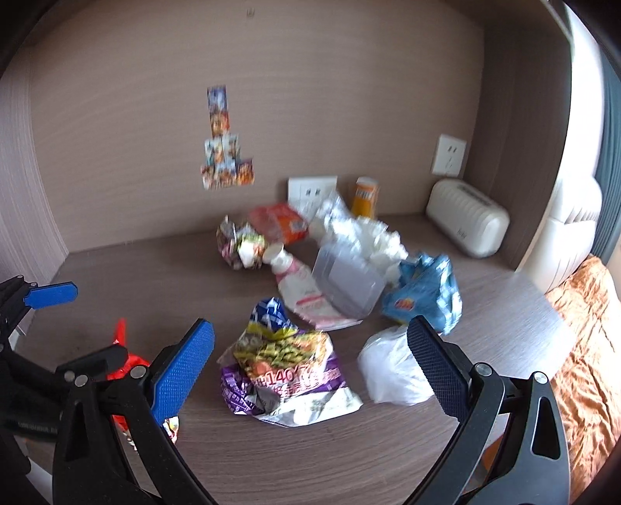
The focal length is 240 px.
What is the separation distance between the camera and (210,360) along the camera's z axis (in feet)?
0.683

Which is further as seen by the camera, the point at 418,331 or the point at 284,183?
the point at 284,183

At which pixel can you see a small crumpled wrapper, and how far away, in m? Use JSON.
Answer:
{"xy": [238, 243], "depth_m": 0.283}

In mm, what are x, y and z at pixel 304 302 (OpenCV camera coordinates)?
(-7, 55, 276)

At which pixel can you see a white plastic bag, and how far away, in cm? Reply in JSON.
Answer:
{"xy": [392, 372], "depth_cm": 16.4}

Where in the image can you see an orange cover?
[586, 323]

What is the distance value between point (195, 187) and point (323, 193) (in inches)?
8.46

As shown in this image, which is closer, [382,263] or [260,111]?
[382,263]

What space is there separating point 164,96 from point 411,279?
400 millimetres

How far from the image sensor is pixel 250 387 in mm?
154

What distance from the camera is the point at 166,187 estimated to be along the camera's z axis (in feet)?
1.067

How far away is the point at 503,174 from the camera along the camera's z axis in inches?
13.15

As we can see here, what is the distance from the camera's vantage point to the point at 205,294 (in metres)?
0.276

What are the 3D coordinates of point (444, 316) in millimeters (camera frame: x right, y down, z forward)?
(132, 60, 203)

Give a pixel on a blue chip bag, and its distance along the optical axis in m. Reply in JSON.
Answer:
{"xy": [422, 295], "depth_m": 0.213}

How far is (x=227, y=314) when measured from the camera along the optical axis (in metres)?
0.256

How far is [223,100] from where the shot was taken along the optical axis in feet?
0.882

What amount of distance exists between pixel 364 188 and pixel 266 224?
160mm

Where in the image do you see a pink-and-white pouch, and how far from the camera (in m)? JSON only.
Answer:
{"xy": [298, 287], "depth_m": 0.288}

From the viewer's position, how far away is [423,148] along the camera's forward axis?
389 mm

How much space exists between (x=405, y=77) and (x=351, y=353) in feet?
1.377

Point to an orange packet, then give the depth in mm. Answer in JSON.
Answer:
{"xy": [279, 221], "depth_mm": 330}

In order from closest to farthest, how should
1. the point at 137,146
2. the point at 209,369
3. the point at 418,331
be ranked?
1. the point at 418,331
2. the point at 209,369
3. the point at 137,146
